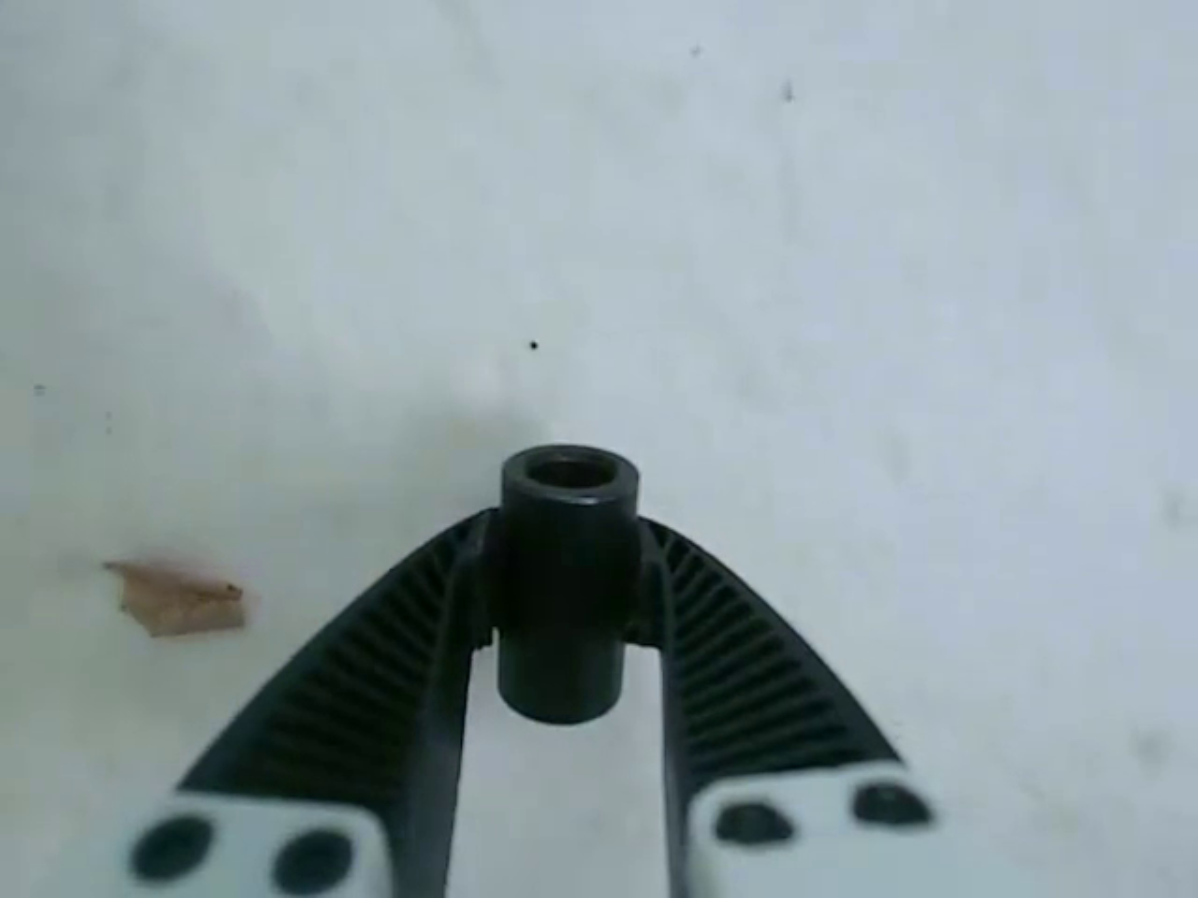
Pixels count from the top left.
Looking at the black sleeve and the brown scrap, the one that is larger in reality is the black sleeve.
The brown scrap measures 13 millimetres across.
Of the brown scrap and the black sleeve, the shallower in depth is the black sleeve.
The span of the black sleeve from edge to edge is 22 millimetres.
